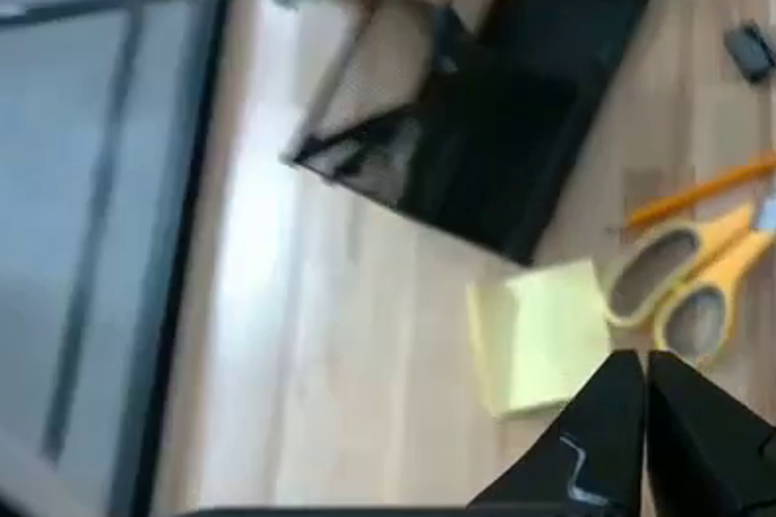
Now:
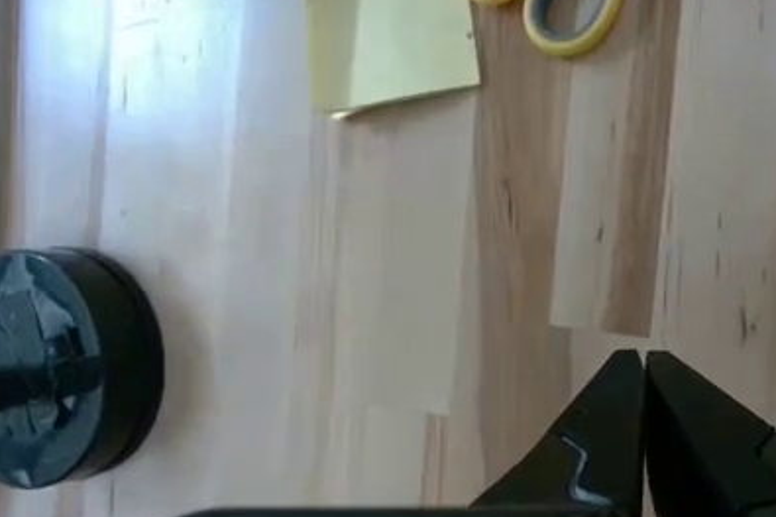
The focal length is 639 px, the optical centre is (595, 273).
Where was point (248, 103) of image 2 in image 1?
[415, 405]
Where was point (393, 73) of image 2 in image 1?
[549, 384]
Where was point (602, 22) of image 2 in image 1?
[720, 346]
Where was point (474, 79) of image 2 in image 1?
hidden
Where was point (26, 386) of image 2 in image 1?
out of view
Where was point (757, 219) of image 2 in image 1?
out of view
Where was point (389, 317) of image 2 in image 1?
out of view
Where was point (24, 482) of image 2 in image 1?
out of view
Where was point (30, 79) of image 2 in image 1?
[212, 385]
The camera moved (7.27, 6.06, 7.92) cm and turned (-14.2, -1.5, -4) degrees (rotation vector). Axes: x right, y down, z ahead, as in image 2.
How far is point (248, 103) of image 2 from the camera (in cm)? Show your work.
Match in image 1: (415, 405)
Lens distortion: small
Without the rotation = (415, 405) rotated by (14.2, 1.5, 4) degrees = (433, 233)
Parallax in x = 433 - 248 = 185 px
Pixels from centre = 433 - 595 = -162 px
Depth = (focal length * move right - pixels from centre * move ahead) / parallax = (639 * 7.27 - (-162) * 7.92) / 185 = (4645.53 - (-1283.04)) / 185 = 5928.57 / 185 = 32.0 cm
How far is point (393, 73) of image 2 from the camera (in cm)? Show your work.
Match in image 1: (549, 384)
Lens distortion: small
Without the rotation = (549, 384) rotated by (14.2, 1.5, 4) degrees = (564, 222)
Parallax in x = 564 - 393 = 171 px
Pixels from centre = 564 - 595 = -31 px
Depth = (focal length * move right - pixels from centre * move ahead) / parallax = (639 * 7.27 - (-31) * 7.92) / 171 = (4645.53 - (-245.52)) / 171 = 4891.05 / 171 = 28.6 cm
